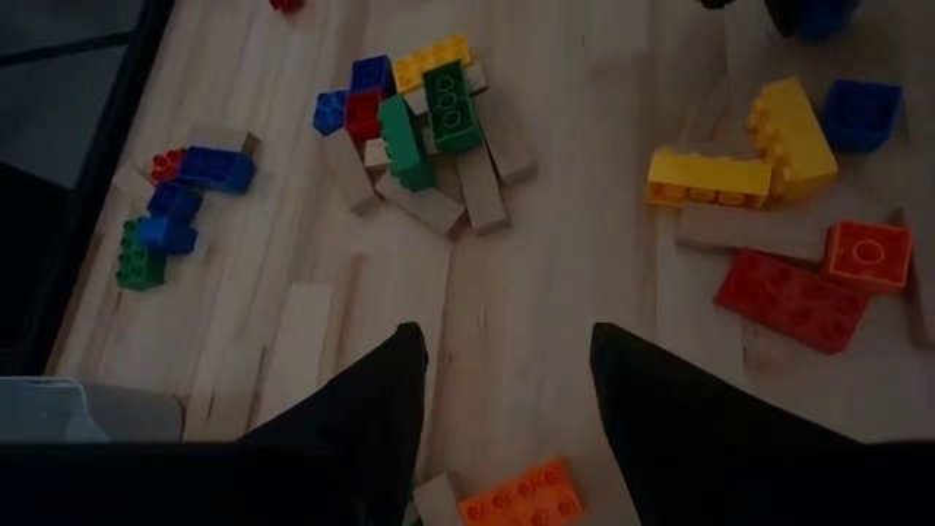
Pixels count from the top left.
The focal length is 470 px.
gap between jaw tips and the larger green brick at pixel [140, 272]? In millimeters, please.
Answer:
418 mm from the fingertips.
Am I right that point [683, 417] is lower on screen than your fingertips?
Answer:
Yes.
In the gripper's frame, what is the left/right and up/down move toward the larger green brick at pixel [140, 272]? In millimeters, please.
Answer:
Move the gripper 296 mm left and 87 mm down.
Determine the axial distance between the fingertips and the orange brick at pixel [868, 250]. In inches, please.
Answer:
Roughly 5.5 in ahead of the tips.
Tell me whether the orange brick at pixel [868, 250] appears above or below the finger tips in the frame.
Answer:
The orange brick at pixel [868, 250] appears above the finger tips in the frame.
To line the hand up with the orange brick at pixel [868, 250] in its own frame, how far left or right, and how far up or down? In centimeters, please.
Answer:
The in-plane displacement from the gripper axis to the orange brick at pixel [868, 250] amounts to 19.9 cm right and 2.0 cm down.
